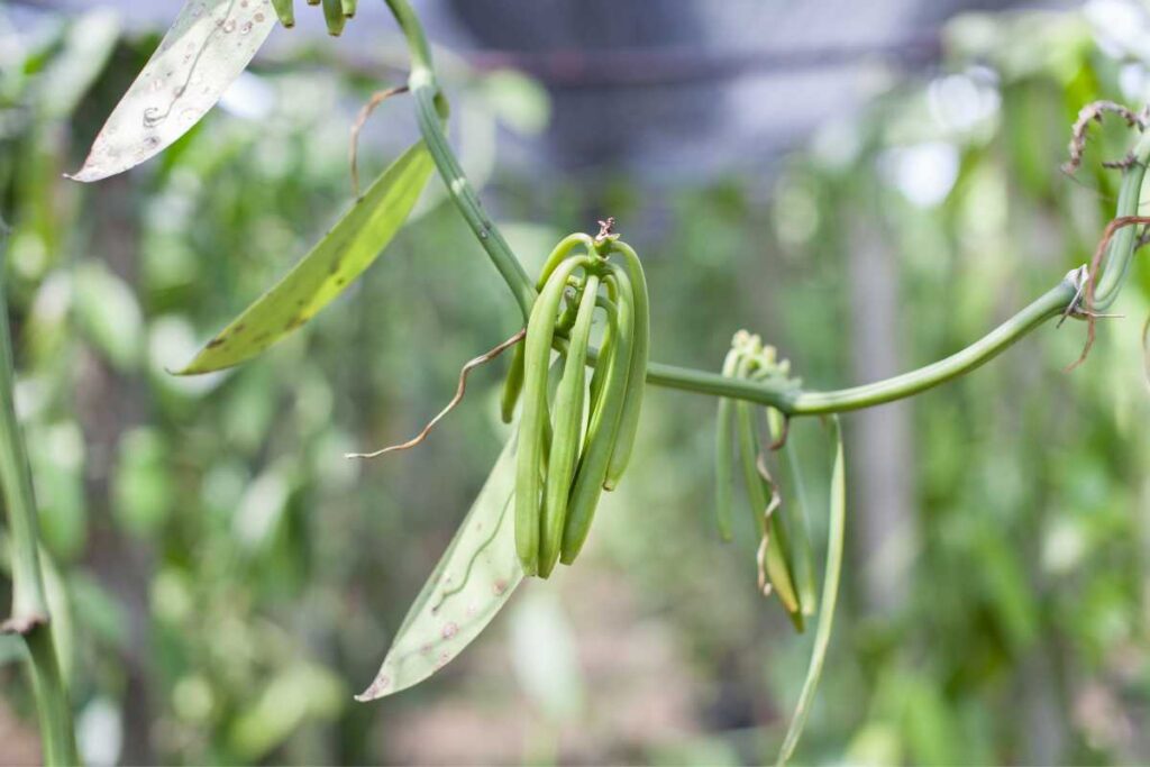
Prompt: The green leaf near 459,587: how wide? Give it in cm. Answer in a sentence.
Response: The green leaf near 459,587 is roughly 3.7 cm across.

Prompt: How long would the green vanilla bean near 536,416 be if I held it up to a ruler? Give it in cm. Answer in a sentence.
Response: A ruler laid along the green vanilla bean near 536,416 would read about 14.2 cm.

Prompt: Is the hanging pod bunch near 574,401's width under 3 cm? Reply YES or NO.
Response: NO

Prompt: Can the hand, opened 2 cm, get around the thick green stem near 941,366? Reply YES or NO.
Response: YES

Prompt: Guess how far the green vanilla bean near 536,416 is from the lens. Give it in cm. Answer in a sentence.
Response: The green vanilla bean near 536,416 sits 69.9 cm from the camera.

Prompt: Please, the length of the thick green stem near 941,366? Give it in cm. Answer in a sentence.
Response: Physically, the thick green stem near 941,366 is about 14.7 cm in length.

